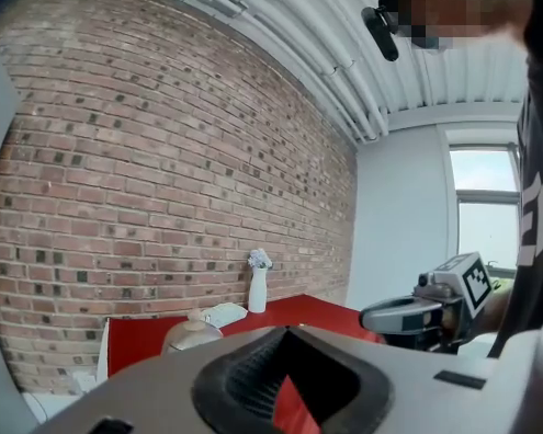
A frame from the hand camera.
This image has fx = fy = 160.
| camera proximity the spot at [351, 292] vs the spot at [227, 138] | The spot at [227, 138]. |
| camera proximity the spot at [271, 237] vs the spot at [300, 335] | The spot at [300, 335]. |
| camera proximity the spot at [336, 257] vs the spot at [354, 176] | The spot at [336, 257]. |
| the spot at [259, 324] distance from lens | 0.625 m. |
| the spot at [227, 138] to the spot at [300, 335] dist | 0.933 m. |
